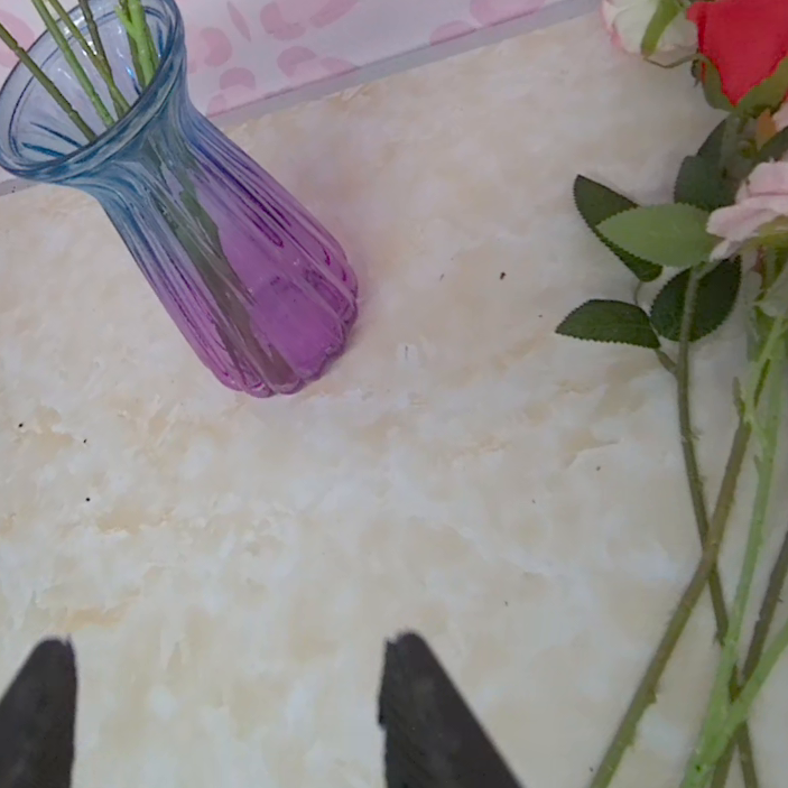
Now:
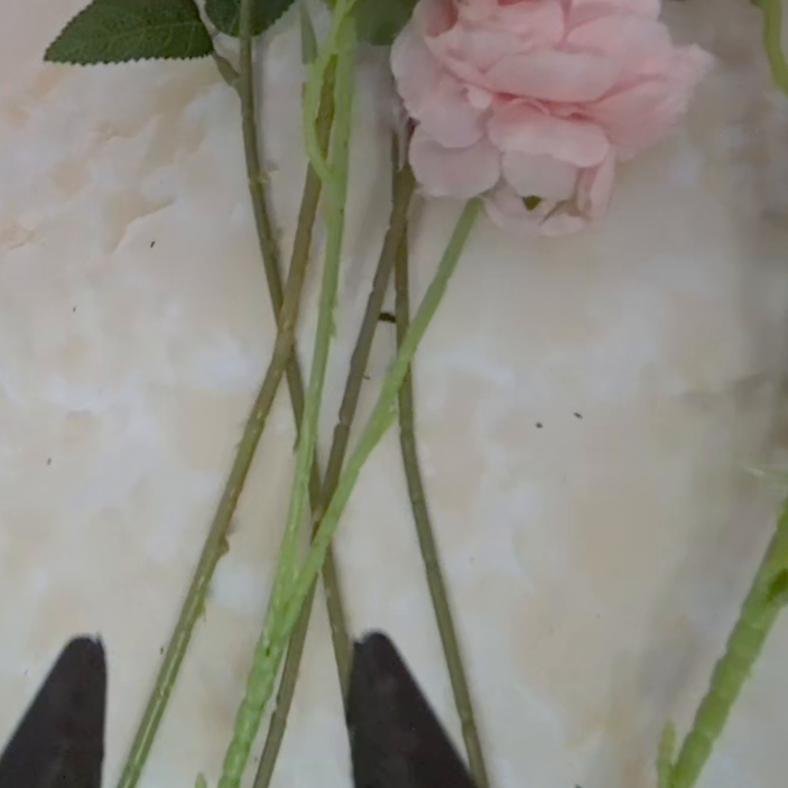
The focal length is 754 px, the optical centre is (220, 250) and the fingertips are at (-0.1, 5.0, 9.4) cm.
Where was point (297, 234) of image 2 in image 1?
[723, 481]
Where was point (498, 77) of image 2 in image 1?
out of view
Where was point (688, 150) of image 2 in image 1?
out of view
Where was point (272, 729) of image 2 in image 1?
out of view
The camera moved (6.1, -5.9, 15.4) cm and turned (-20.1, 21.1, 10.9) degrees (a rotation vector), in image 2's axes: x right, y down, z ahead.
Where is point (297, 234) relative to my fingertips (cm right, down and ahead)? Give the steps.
Match in image 1: (723, 481)
Lens distortion: small, but non-square pixels can throw off triangulation
Estimated depth ≈ 22.2 cm
Right of the camera = (x - centre x) * depth / focal length = (297 - 220) * 22.2 / 754 = 2.3 cm
Down from the camera = (y - centre y) * depth / focal length = (234 - 250) * 22.2 / 754 = -0.5 cm
From the fingertips = (right, down, depth) - fingertips = (2.3, -0.5, 22.2) - (-0.1, 5.0, 9.4) = (2.4, -5.5, 12.8) cm
Would the fingertips close on that exact spot? no
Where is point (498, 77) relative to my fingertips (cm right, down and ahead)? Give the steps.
Match in image 1: out of view, so can't triangulate
Estimated depth ≈ 17.3 cm
Right of the camera ≈ 6.4 cm
Down from the camera ≈ -3.7 cm
From the fingertips = (right, down, depth) - fingertips = (6.4, -3.7, 17.3) - (-0.1, 5.0, 9.4) = (6.5, -8.7, 7.9) cm
Would the fingertips close on that exact spot? no
